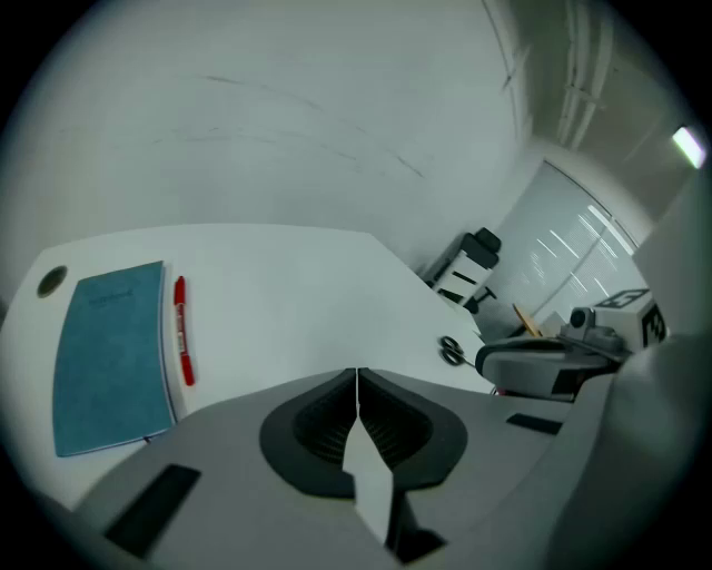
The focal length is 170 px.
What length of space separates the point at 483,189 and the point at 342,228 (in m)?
1.593

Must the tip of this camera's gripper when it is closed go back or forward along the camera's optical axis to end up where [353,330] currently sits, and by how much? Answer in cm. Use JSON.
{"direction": "forward", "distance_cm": 12.8}

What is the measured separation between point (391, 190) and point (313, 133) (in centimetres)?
47.0

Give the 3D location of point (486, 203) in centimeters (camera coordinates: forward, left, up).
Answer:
(155.1, -154.6, 97.8)

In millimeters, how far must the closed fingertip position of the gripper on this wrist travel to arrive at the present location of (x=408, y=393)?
43

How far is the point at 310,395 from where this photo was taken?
7.1 centimetres

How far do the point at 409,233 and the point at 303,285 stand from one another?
3.498 ft

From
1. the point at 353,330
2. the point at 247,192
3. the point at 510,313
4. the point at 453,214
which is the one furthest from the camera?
the point at 510,313

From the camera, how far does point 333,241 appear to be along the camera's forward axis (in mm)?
423

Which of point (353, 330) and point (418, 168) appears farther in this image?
point (418, 168)

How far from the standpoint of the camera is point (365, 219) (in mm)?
811

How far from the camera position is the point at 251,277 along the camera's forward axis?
22.6cm

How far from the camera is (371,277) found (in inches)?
14.41

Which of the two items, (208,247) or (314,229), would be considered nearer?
(208,247)

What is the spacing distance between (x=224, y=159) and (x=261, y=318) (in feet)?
1.560

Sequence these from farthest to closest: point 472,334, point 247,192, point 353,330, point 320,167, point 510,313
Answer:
point 510,313 > point 320,167 > point 247,192 > point 472,334 > point 353,330

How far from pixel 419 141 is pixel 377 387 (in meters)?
0.949

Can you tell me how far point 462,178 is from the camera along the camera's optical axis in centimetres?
99.6

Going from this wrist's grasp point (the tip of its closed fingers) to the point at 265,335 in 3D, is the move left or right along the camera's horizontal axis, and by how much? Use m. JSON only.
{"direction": "left", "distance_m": 0.111}

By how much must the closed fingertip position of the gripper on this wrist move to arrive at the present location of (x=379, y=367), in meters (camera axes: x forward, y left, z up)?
(0.099, -0.025, -0.055)

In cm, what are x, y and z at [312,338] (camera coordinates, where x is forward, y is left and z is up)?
(20.0, 5.3, -6.5)

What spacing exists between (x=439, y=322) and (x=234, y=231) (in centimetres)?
47.7

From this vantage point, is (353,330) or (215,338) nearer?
(215,338)

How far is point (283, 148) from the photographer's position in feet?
1.297

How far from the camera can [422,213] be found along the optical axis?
1.042 m

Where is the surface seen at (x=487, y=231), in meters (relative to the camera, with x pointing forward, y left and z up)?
(1.610, -1.554, 0.649)

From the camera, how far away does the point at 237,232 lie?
28.4 cm
